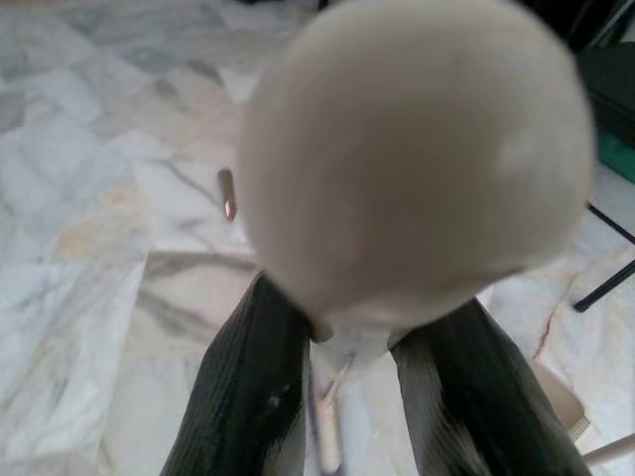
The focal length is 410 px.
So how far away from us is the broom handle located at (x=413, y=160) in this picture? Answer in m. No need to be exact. 0.06
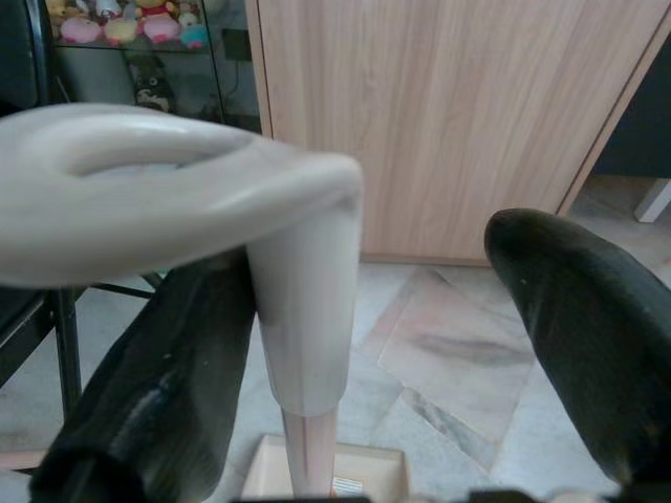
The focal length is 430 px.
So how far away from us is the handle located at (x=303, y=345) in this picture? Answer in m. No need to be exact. 0.09
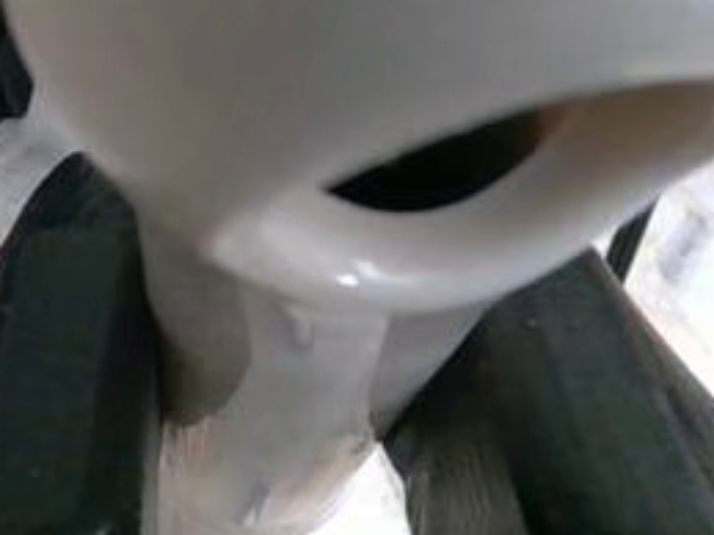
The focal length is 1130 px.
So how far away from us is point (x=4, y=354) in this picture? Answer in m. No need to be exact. 0.06
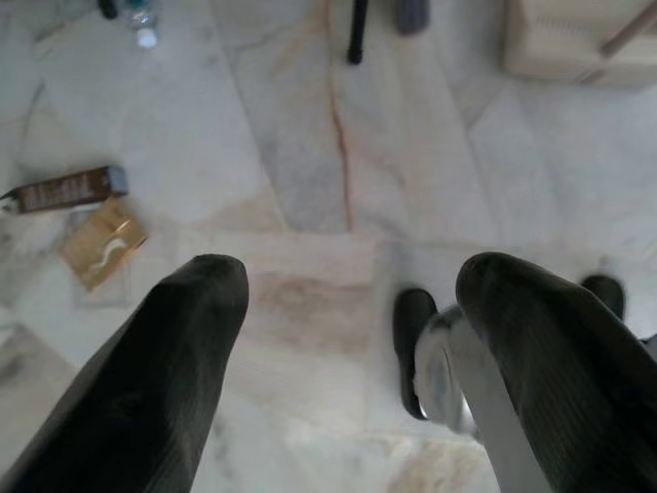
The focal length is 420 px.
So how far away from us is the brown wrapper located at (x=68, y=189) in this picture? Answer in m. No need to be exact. 0.68
